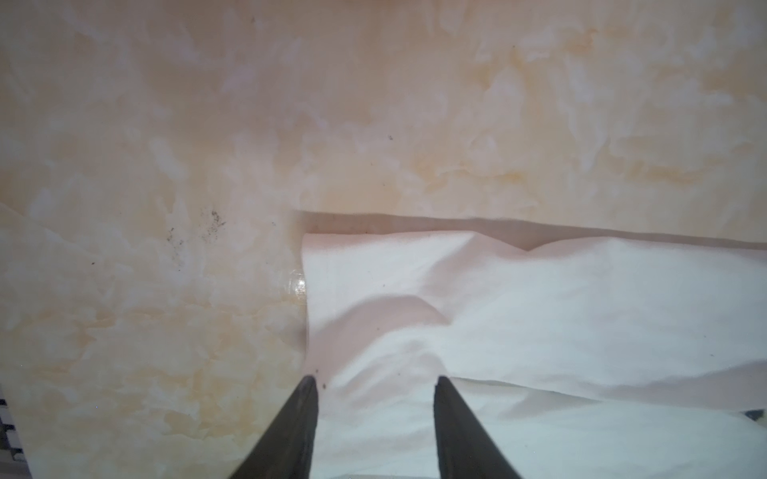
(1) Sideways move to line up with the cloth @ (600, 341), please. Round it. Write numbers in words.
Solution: right by seven inches
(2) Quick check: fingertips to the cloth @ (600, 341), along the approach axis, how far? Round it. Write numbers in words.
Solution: four inches
